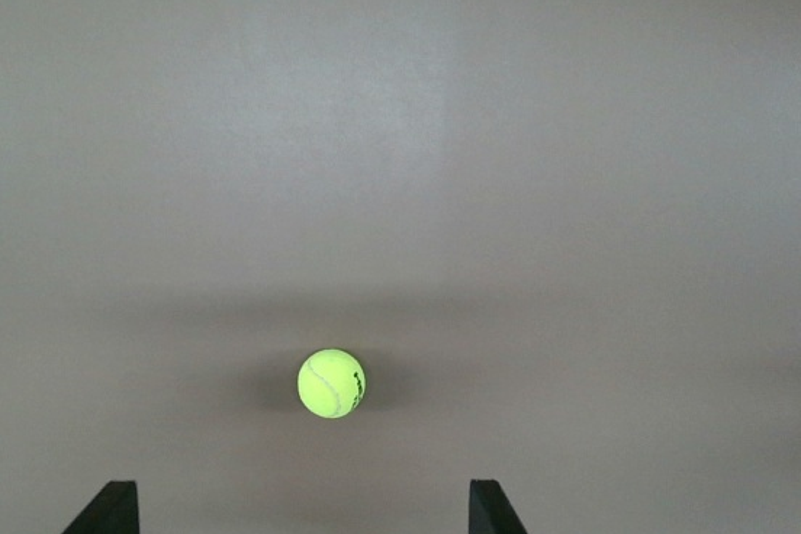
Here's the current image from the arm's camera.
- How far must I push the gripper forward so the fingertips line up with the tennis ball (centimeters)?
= 34.7
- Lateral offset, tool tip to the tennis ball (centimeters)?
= right: 0.1
